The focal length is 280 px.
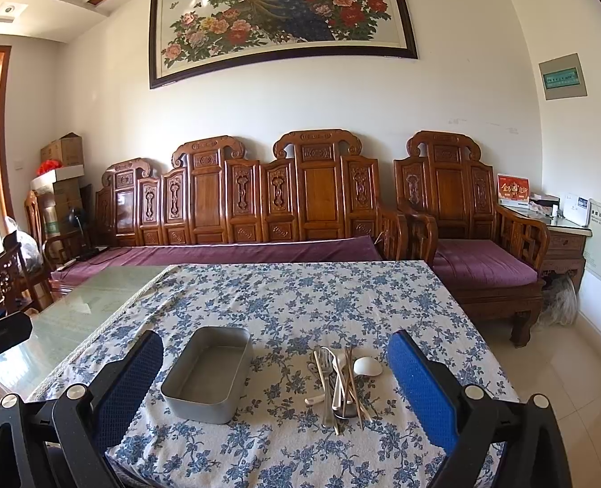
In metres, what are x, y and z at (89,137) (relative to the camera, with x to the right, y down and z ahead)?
(-1.744, -0.940, 1.691)

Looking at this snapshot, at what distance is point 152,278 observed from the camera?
0.922 m

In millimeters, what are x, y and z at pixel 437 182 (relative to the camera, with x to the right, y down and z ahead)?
(840, -378, 1506)

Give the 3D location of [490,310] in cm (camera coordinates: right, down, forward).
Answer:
(86.2, 28.2, 100.2)

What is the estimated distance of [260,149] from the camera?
1.651 meters

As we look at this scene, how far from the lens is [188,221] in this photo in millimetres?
1706

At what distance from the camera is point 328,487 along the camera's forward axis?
0.254 m

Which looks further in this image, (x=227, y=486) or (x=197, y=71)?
(x=197, y=71)

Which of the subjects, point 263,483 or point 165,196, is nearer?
point 263,483

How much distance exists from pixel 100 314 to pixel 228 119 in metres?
1.398

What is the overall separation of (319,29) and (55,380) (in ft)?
6.747

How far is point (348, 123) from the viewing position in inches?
61.19

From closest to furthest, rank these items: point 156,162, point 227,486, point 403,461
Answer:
point 227,486 → point 403,461 → point 156,162

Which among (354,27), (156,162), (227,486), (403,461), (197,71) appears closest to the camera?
(227,486)

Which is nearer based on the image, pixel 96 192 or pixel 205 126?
pixel 205 126

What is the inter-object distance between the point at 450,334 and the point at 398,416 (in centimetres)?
26.9

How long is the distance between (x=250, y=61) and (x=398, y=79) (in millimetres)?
933

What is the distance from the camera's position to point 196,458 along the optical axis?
0.292m

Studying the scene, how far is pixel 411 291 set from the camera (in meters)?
0.754

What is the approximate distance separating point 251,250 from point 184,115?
105.8cm

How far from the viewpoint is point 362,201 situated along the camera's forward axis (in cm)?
157.5

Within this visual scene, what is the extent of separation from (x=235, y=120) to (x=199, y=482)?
5.841 ft

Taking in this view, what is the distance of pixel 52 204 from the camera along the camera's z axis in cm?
143.4
